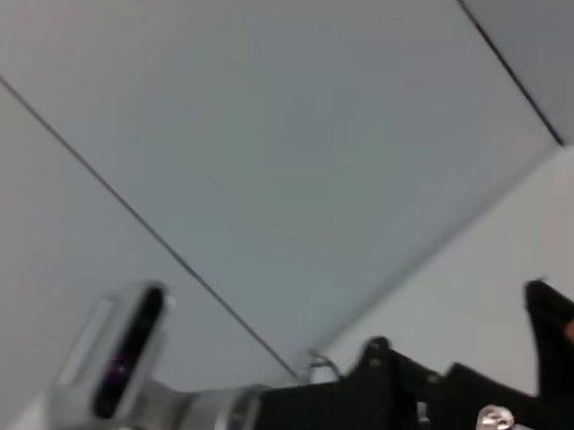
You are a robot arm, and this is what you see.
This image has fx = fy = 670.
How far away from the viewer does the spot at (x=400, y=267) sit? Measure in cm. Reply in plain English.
The spot at (x=400, y=267) appears at a camera distance of 79.7 cm.
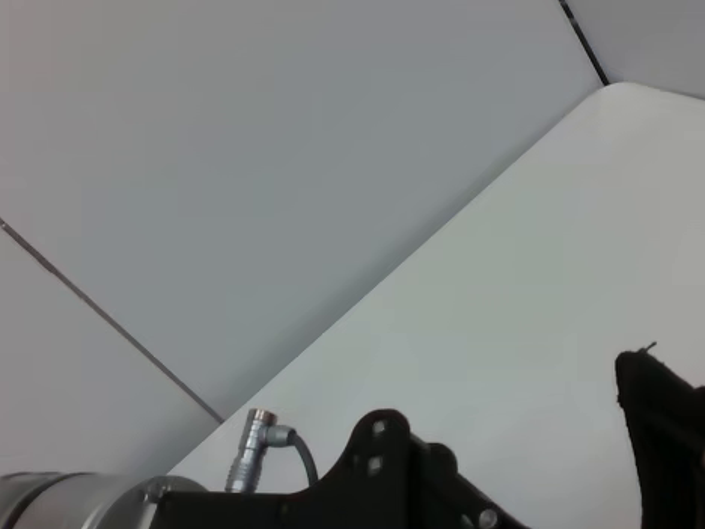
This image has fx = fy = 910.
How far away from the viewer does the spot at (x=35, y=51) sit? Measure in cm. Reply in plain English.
The spot at (x=35, y=51) appears at a camera distance of 57.9 cm.
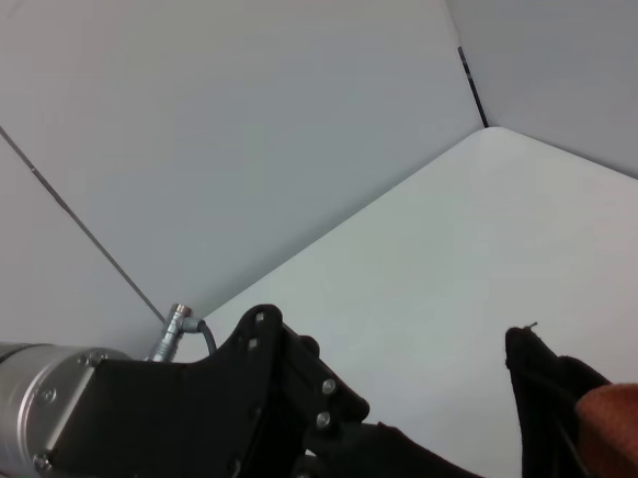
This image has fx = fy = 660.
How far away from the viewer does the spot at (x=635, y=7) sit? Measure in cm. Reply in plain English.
The spot at (x=635, y=7) appears at a camera distance of 45.9 cm.
